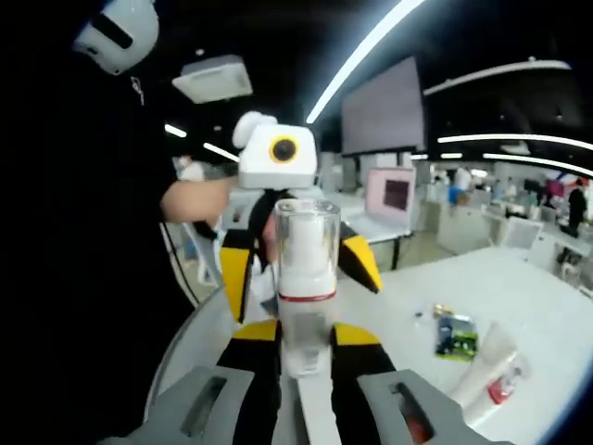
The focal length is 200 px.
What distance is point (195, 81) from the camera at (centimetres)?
About 157.7 cm.

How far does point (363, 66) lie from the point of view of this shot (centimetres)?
200.2 cm from the camera.

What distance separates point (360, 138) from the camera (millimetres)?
Maybe 804 mm.

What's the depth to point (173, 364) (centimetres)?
The camera is 13.1 cm from point (173, 364).

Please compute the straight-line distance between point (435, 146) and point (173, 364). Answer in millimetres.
Roughly 5924 mm in a straight line.

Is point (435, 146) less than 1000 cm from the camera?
Yes

